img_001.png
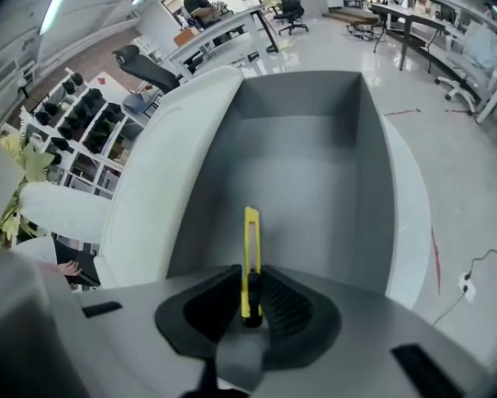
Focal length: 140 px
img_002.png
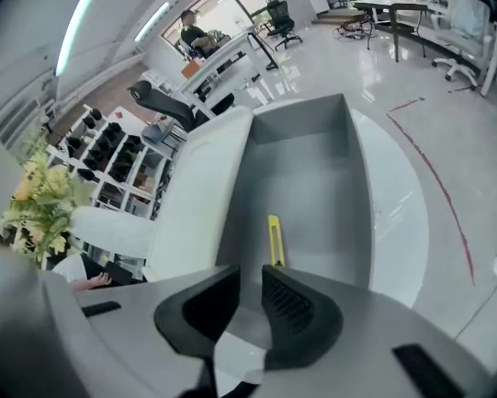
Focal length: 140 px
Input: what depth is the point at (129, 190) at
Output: 177.6 cm
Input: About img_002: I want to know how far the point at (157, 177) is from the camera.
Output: 237.1 cm
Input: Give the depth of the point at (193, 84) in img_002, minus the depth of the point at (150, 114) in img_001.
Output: -147.7 cm
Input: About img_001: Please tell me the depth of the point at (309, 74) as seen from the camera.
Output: 10.4 cm
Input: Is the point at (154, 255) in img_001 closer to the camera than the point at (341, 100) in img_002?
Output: yes
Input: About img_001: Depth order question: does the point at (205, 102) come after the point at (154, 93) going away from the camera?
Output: no
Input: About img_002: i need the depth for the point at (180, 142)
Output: 284.9 cm
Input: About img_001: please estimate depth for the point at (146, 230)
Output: 9.8 cm
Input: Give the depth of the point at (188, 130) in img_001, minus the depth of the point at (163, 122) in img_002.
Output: -262.3 cm
